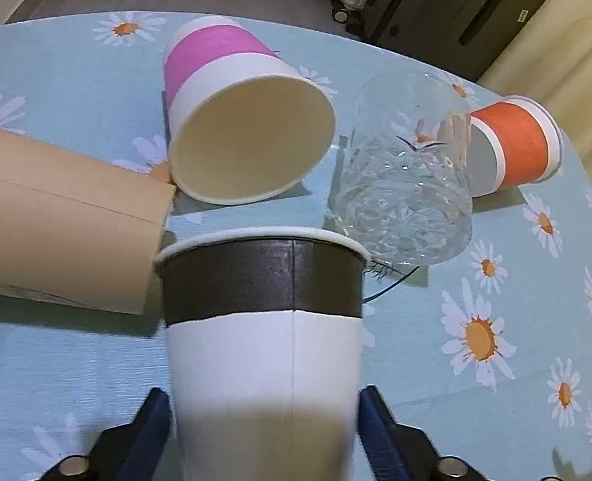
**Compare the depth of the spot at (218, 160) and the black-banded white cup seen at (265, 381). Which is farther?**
the spot at (218, 160)

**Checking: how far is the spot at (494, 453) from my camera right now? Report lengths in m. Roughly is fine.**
0.17 m

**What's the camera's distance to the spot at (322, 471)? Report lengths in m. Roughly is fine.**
0.09 m

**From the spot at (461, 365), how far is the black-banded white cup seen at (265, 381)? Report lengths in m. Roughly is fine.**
0.14 m

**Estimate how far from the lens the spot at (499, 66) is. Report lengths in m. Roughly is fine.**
0.97 m

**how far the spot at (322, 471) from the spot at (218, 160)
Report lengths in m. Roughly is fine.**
0.13 m

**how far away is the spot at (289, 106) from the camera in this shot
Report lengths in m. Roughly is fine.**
0.15 m

